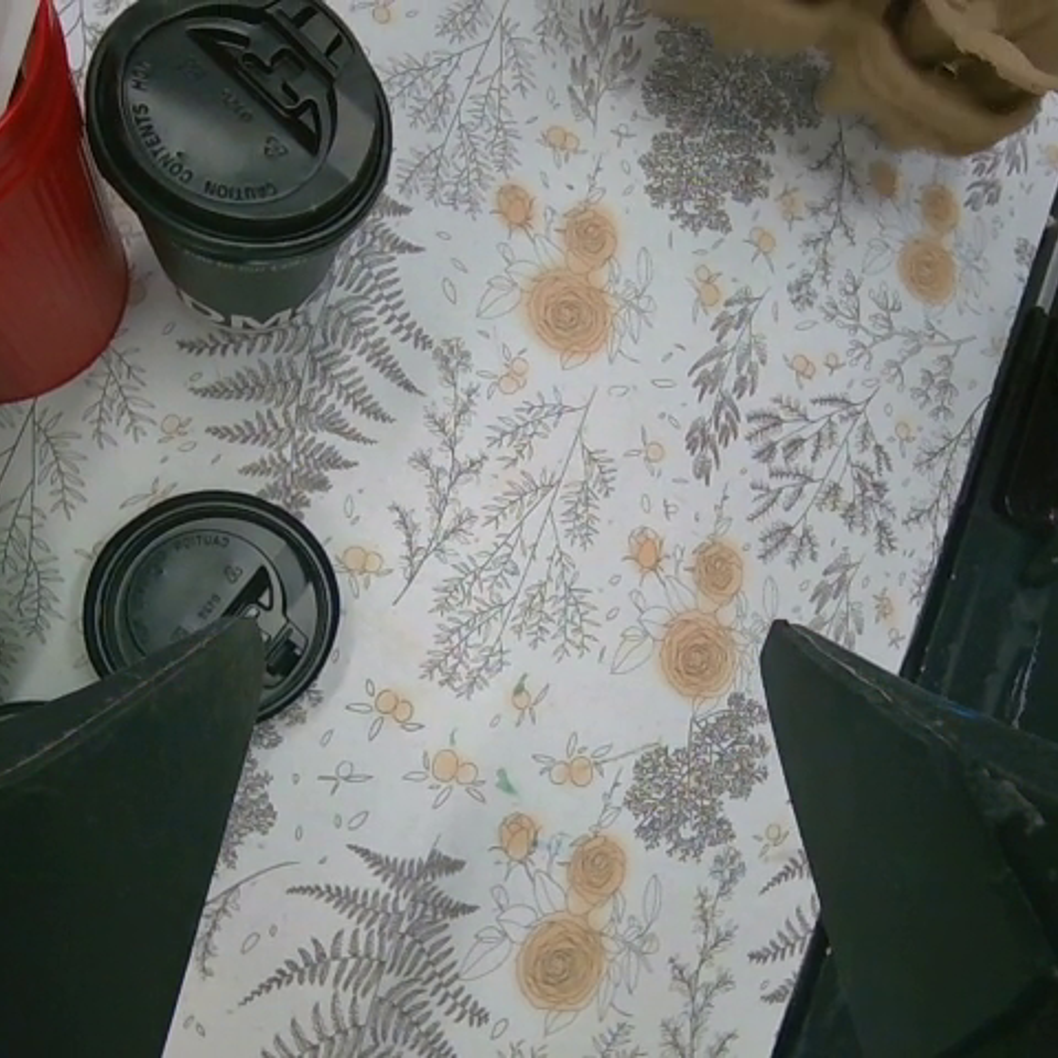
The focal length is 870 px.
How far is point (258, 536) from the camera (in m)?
0.347
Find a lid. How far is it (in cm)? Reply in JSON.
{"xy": [208, 556], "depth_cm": 34.0}
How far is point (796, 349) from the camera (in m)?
0.445
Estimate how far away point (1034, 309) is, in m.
0.501
